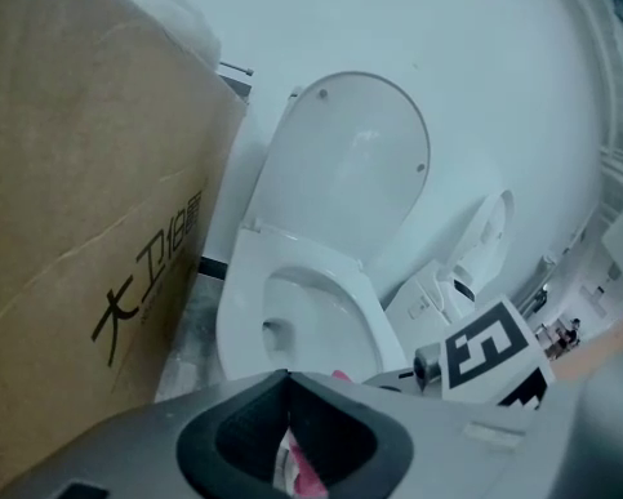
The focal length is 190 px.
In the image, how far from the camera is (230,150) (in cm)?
51.8

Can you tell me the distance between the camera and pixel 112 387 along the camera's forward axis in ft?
0.357

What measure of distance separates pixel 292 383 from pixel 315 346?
0.412 metres

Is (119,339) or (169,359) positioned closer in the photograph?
(119,339)

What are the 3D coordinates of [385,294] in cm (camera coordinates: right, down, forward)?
(41.7, 24.5, 106.3)

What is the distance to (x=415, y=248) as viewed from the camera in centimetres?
91.1

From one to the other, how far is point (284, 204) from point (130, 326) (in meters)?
0.358

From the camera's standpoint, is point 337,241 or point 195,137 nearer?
point 195,137

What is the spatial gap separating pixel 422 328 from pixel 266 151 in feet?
2.972

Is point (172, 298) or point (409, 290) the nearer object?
point (172, 298)

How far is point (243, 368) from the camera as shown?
0.176 m

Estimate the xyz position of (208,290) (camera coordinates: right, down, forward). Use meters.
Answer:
(-0.414, 0.162, 0.703)

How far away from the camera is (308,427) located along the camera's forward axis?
7.3 cm

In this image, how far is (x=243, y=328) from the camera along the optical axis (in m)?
0.219

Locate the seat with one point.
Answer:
(239, 325)

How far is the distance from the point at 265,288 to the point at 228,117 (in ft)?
1.144

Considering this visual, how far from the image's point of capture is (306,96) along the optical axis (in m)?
0.326

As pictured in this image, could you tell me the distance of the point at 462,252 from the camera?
2.479 ft
